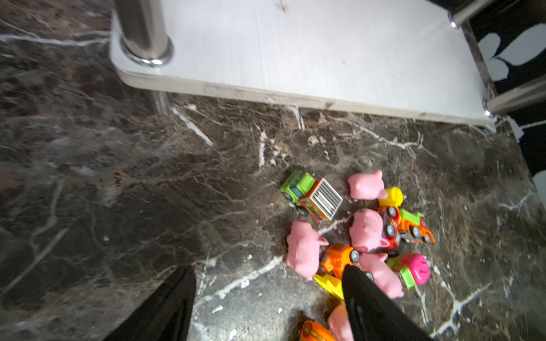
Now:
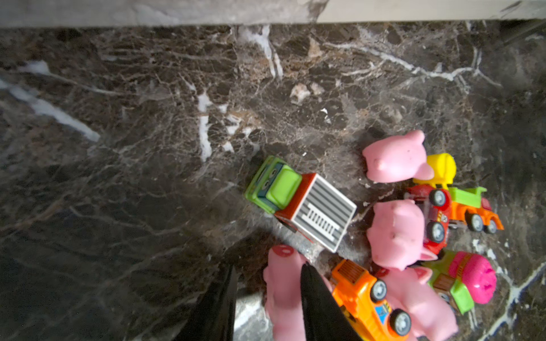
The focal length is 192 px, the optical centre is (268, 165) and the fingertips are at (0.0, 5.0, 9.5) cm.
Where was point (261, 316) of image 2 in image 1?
[282, 267]
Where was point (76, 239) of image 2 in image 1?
[194, 194]
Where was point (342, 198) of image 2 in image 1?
[335, 193]
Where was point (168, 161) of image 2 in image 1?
[242, 163]
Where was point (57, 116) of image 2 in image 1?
[196, 130]
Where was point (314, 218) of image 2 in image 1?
[321, 199]
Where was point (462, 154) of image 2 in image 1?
[412, 196]
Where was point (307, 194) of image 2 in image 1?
[318, 186]
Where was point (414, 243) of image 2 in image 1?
[376, 232]
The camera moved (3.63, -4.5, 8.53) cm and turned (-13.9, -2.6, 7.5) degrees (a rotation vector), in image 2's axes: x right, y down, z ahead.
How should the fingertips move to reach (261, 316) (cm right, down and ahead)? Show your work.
Same point in image 1: (282, 267)
Lens distortion: small
Without the rotation = (282, 267) rotated by (13.9, 2.6, -7.5) degrees = (298, 211)
Disparity in y = 211 - 316 = -105 px
Pixels from centre = 211 - 165 = 46 px
Depth = (focal length * move down - pixels from centre * move ahead) / disparity = (192 * (-4.5) - 46 * 8.53) / (-105) = (-864 - 392.38) / (-105) = -1256.38 / (-105) = 12.0 cm
Right of the camera: about -0.4 cm
Down from the camera: about 8.9 cm
Offset = (right, down, depth) - fingertips = (-0.4, 8.9, 12.0) - (0.0, 5.0, 9.5) = (-0.4, 3.9, 2.5) cm
Between the fingers? no
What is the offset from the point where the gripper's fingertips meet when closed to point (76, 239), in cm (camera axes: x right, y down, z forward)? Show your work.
Same point in image 1: (194, 194)
Lens distortion: small
Without the rotation = (194, 194) rotated by (13.9, 2.6, -7.5) degrees = (206, 156)
Disparity in x = 206 - 76 = 130 px
Pixels from centre = 206 - 268 = -62 px
Depth = (focal length * move right - pixels from centre * move ahead) / disparity = (192 * 3.63 - (-62) * 8.53) / 130 = (696.96 - (-528.86)) / 130 = 1225.82 / 130 = 9.4 cm
Right of the camera: about -9.4 cm
Down from the camera: about 3.5 cm
Offset = (right, down, depth) - fingertips = (-9.4, 3.5, 9.4) - (0.0, 5.0, 9.5) = (-9.4, -1.5, -0.1) cm
Between the fingers? no
